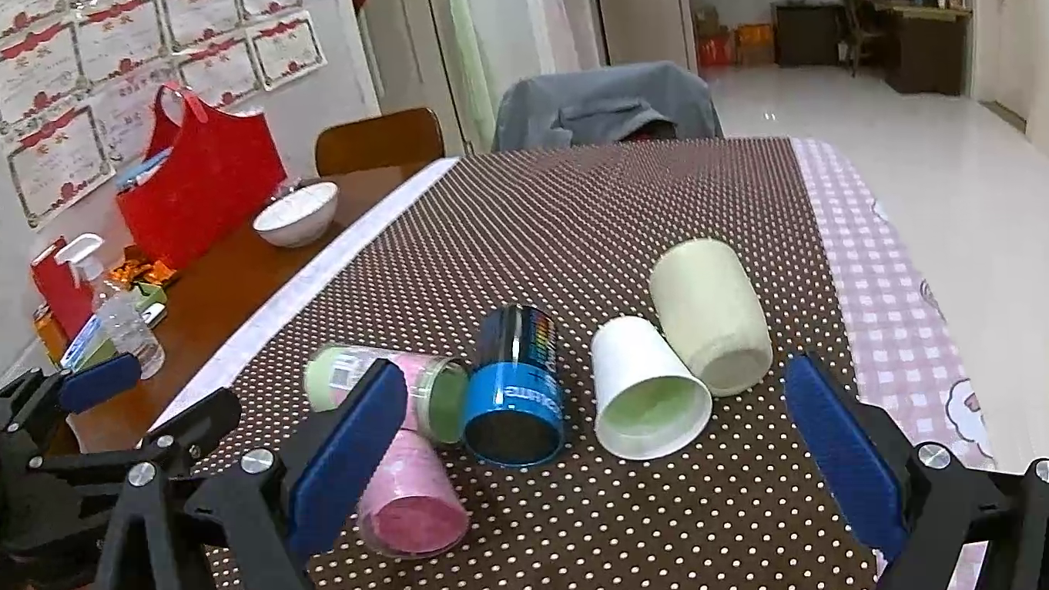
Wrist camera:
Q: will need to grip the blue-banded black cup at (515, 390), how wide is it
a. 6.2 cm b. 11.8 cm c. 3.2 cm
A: a.
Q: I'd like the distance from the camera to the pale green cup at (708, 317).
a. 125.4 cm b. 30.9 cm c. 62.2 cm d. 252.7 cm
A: b.
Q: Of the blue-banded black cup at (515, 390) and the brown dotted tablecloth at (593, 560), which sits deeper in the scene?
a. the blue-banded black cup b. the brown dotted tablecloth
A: a.
